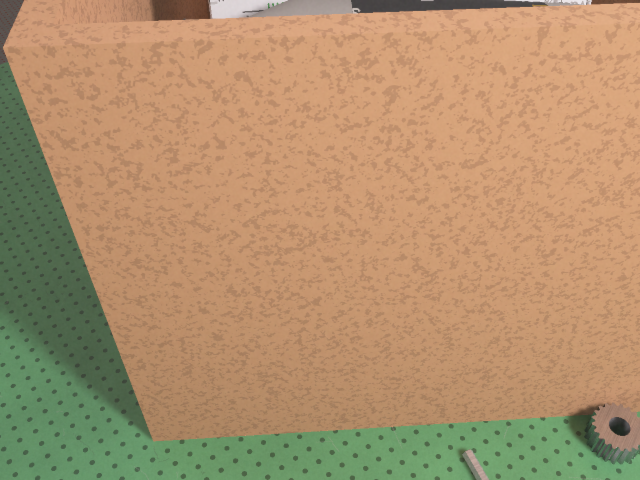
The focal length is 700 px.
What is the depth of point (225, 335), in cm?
28.4
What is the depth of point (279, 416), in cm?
33.5
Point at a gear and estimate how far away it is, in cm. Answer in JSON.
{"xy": [608, 439], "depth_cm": 32.9}
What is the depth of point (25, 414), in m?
0.35
